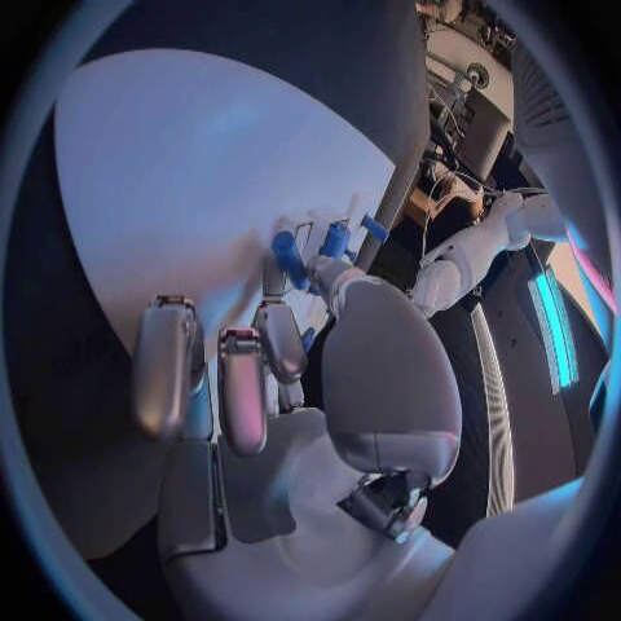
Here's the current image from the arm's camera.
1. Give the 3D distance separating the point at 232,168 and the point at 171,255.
About 43 mm.
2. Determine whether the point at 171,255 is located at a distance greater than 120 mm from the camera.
No.
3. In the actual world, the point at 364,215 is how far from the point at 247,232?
About 201 mm.
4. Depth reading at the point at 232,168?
About 67 mm.
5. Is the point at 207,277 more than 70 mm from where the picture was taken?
Yes.
